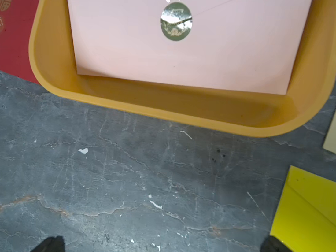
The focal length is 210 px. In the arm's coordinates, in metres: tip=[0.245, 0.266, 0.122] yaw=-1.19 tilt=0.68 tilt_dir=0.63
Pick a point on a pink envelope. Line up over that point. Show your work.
Pink envelope: at (190, 52)
Spot straight below the gripper: (185, 207)
Error right in the picture ≈ 0.011 m
Error up in the picture ≈ 0.138 m
Picture right, in the arm's axes = (cos(yaw), sin(yaw)) = (cos(-1.19), sin(-1.19)) = (0.372, -0.928)
Picture up, in the arm's axes = (-sin(yaw), cos(yaw)) = (0.928, 0.372)
Move = error right · picture right + error up · picture up = 0.011 · (0.372, -0.928) + 0.138 · (0.928, 0.372) = (0.132, 0.041) m
Target = tip + move = (0.245, 0.266) + (0.132, 0.041) = (0.377, 0.307) m
Distance to move = √(0.132² + 0.041²) = 0.138 m
Lined up before the move (within 0.02 m)? 0.138 ≥ 0.02, so no
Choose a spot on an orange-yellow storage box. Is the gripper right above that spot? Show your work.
Orange-yellow storage box: at (160, 102)
Spot straight below the gripper: (185, 207)
Error right in the picture ≈ -0.025 m
Error up in the picture ≈ 0.102 m
Picture right, in the arm's axes = (cos(yaw), sin(yaw)) = (cos(-1.19), sin(-1.19)) = (0.372, -0.928)
Picture up, in the arm's axes = (-sin(yaw), cos(yaw)) = (0.928, 0.372)
Move = error right · picture right + error up · picture up = -0.025 · (0.372, -0.928) + 0.102 · (0.928, 0.372) = (0.085, 0.061) m
Target = tip + move = (0.245, 0.266) + (0.085, 0.061) = (0.330, 0.327) m
Distance to move = √(0.085² + 0.061²) = 0.105 m
Lined up (within 0.02 m)? 0.105 ≥ 0.02, so no
